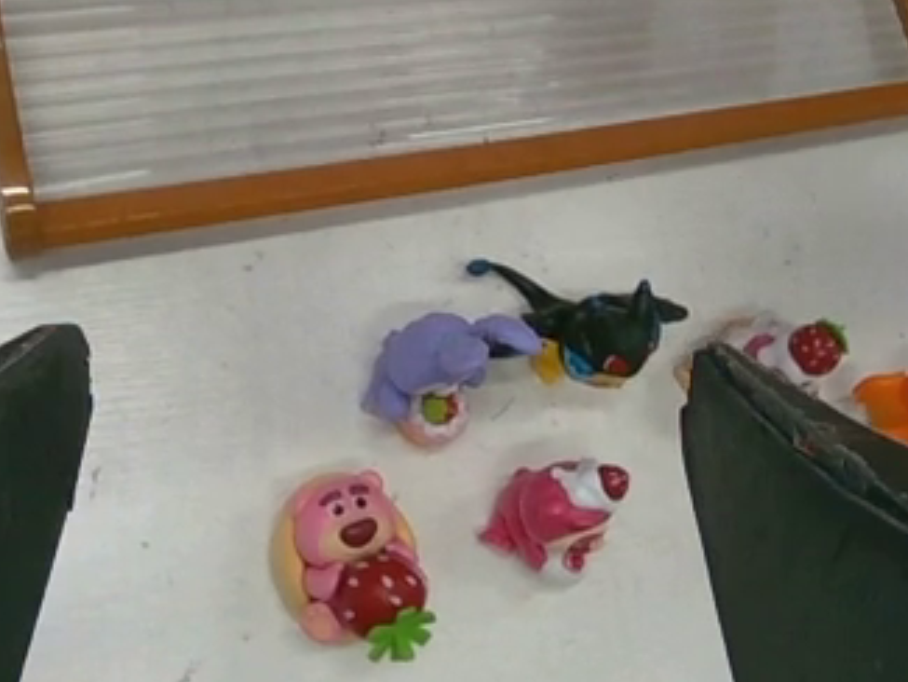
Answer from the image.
Is the purple toy at (434,359) positioned less than 100 millimeters from the arm's fingertips? Write 1 for yes and 0 for no. -> 0
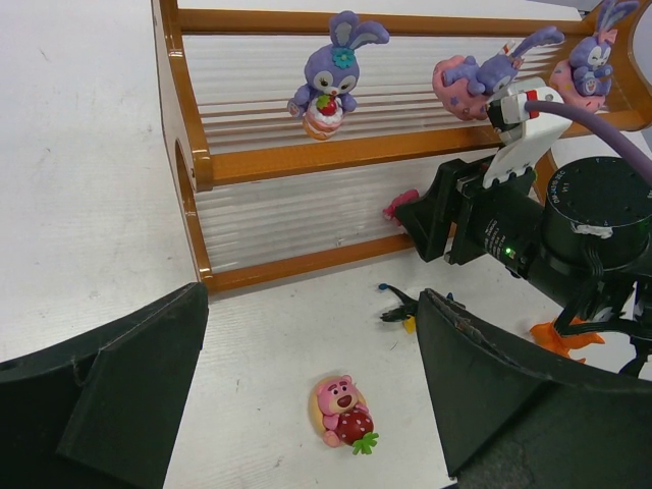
Is the pink bear at (338,396) positioned less than 300 millimeters from the arm's fingertips? Write 1 for yes and 0 for no. -> 1
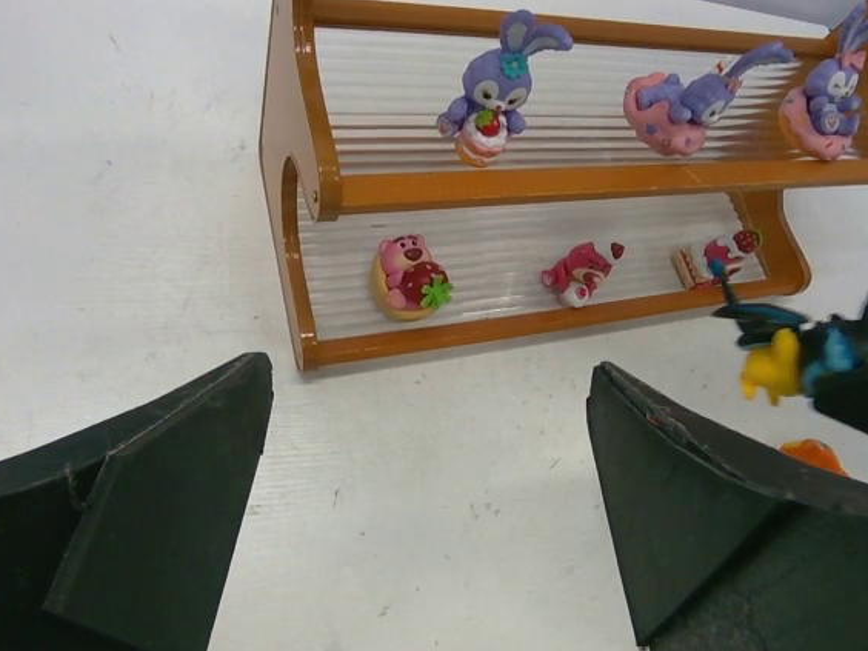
Is the purple long-eared toy at (497,80) positioned less than 100 millimeters from the arm's fingertips? Write 1 for yes and 0 for no. -> 0
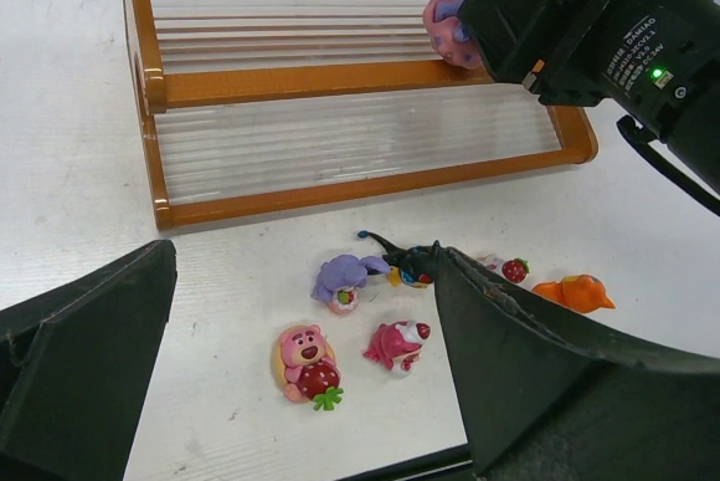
Is the pink toy at (395,343) positioned less than 500 millimeters from the arm's fingertips? Write 1 for yes and 0 for no. -> 1
